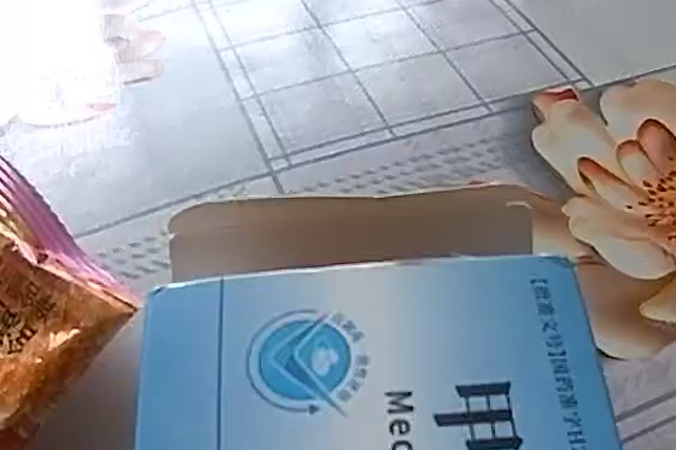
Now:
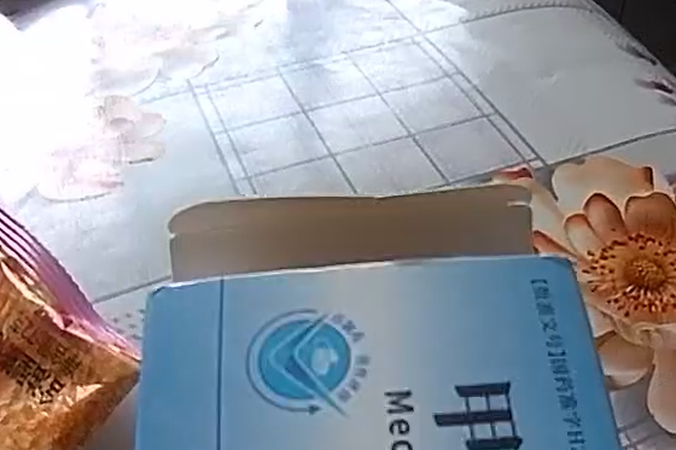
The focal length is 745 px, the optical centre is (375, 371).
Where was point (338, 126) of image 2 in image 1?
[358, 40]
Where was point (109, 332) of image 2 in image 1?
[91, 268]
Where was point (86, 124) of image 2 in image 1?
[80, 47]
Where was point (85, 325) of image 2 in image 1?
[62, 260]
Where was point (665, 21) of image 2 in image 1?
out of view
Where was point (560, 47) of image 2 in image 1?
out of view
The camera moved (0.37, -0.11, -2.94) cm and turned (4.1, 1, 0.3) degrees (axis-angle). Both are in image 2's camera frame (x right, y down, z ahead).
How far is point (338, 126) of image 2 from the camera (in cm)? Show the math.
Same point in image 1: (358, 40)
Lens distortion: too large to triangulate
Depth: about 25.9 cm
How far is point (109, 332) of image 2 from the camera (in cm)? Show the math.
Same point in image 1: (91, 268)
Lens distortion: too large to triangulate
Depth: about 18.3 cm
